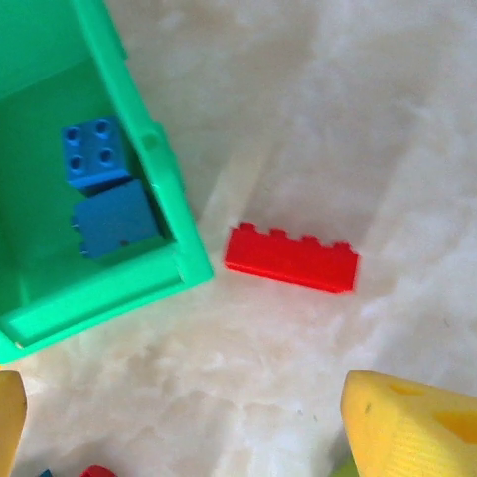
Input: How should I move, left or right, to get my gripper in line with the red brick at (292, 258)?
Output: right
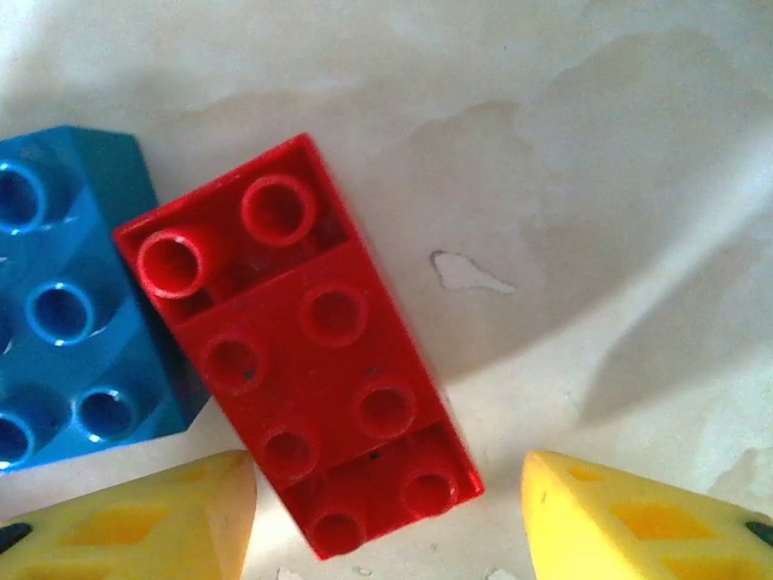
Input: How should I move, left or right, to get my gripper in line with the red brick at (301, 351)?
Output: left
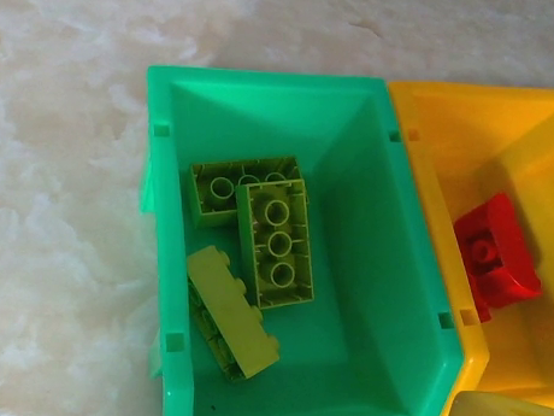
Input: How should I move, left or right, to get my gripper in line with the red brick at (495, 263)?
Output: right
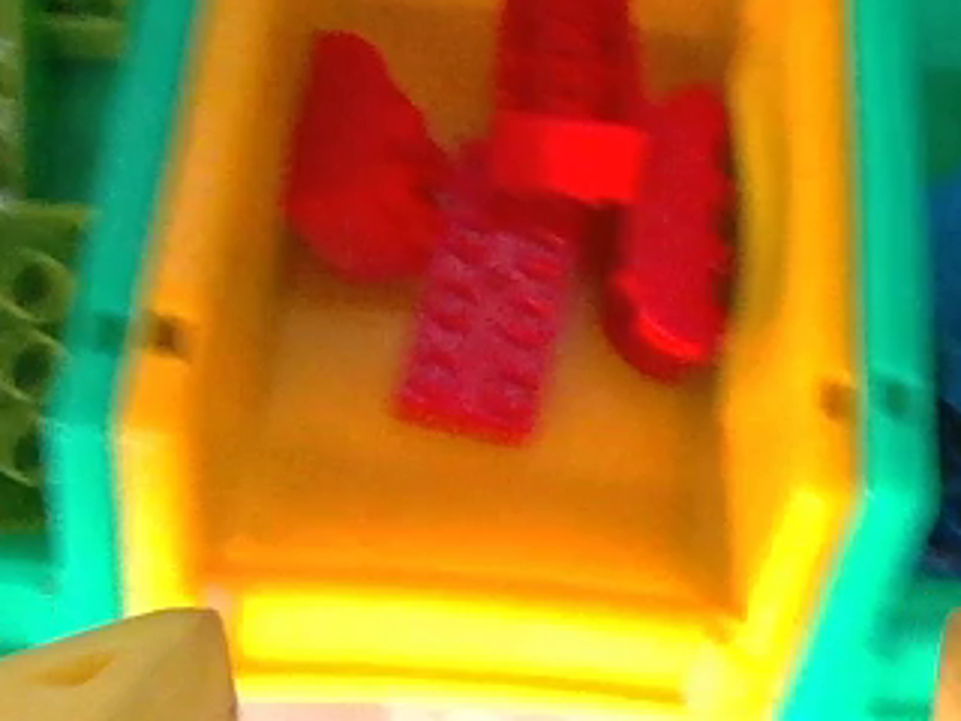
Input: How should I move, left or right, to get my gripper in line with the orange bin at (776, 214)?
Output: right
